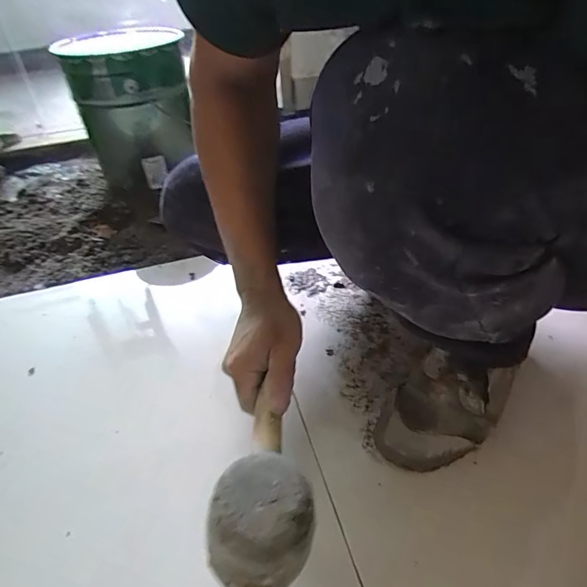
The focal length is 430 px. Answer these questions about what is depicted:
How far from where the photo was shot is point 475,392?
46.4 centimetres

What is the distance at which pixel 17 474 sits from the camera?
50.98 inches

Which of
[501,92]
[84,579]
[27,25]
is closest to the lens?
[501,92]

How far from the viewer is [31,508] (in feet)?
4.39

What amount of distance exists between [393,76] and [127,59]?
0.91 m

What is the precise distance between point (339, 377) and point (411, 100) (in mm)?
433

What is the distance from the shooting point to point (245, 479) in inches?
11.25

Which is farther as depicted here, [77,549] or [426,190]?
[77,549]

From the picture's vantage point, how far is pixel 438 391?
0.48m

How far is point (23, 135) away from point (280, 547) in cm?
151.3

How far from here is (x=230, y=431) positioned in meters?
2.25

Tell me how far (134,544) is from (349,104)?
1877mm

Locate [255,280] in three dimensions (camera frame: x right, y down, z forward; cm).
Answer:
(-3.7, -1.3, 41.8)

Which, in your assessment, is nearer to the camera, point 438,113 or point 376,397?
point 438,113

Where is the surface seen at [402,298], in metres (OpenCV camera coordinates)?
(0.061, 0.003, 0.238)

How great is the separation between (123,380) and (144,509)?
531 mm

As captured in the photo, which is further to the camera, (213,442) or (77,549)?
(213,442)

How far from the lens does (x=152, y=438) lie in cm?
186.3

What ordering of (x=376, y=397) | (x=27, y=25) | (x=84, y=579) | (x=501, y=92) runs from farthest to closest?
1. (x=84, y=579)
2. (x=27, y=25)
3. (x=376, y=397)
4. (x=501, y=92)

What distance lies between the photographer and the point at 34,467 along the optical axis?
135.3cm

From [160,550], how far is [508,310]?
1906 mm

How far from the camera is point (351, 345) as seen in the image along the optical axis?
61.2cm

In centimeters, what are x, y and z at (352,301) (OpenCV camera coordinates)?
(9.5, 1.4, 68.6)
